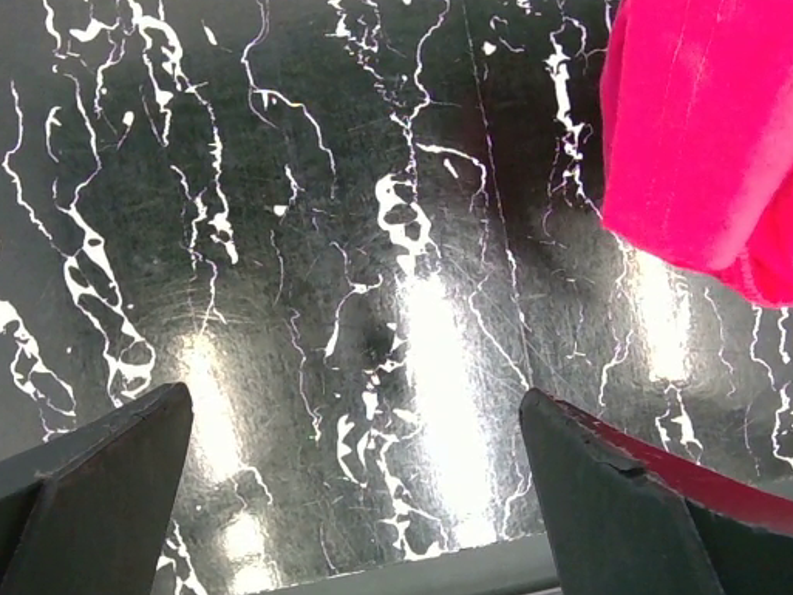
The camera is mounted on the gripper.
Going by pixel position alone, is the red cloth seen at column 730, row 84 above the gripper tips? yes
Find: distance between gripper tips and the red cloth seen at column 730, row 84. ~5.0 inches
